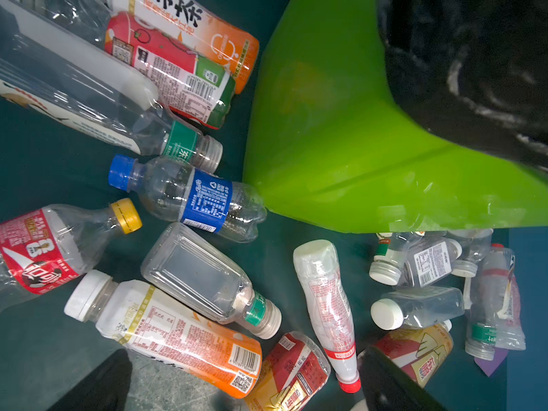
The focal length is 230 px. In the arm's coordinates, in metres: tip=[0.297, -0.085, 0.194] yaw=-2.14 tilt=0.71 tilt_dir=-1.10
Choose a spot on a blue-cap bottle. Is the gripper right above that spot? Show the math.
Blue-cap bottle: pixel (187, 199)
Spot straight below the gripper: (186, 301)
Offset right in the image ≈ -0.003 m
Offset up in the image ≈ 0.088 m
Image right, in the arm's axes = (cos(yaw), sin(yaw)) = (cos(-2.14), sin(-2.14)) = (-0.539, -0.842)
Image up, in the arm's axes = (-sin(yaw), cos(yaw)) = (0.842, -0.539)
Move = offset right × image right + offset up × image up = -0.003 × (-0.539, -0.842) + 0.088 × (0.842, -0.539) = (0.076, -0.045) m
New position = tip + move = (0.297, -0.085) + (0.076, -0.045) = (0.373, -0.130) m
Distance to move = √(0.076² + (-0.045)²) = 0.088 m
Lined up (within 0.02 m)? 0.088 ≥ 0.02, so no
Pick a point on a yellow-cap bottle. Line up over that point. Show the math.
Yellow-cap bottle: pixel (37, 249)
Spot straight below the gripper: (186, 301)
Offset right in the image ≈ -0.111 m
Offset up in the image ≈ 0.044 m
Image right, in the arm's axes = (cos(yaw), sin(yaw)) = (cos(-2.14), sin(-2.14)) = (-0.539, -0.842)
Image up, in the arm's axes = (-sin(yaw), cos(yaw)) = (0.842, -0.539)
Move = offset right × image right + offset up × image up = -0.111 × (-0.539, -0.842) + 0.044 × (0.842, -0.539) = (0.097, 0.070) m
New position = tip + move = (0.297, -0.085) + (0.097, 0.070) = (0.394, -0.015) m
Distance to move = √(0.097² + 0.070²) = 0.120 m
Lined up before moving (within 0.02 m)? 0.120 ≥ 0.02, so no
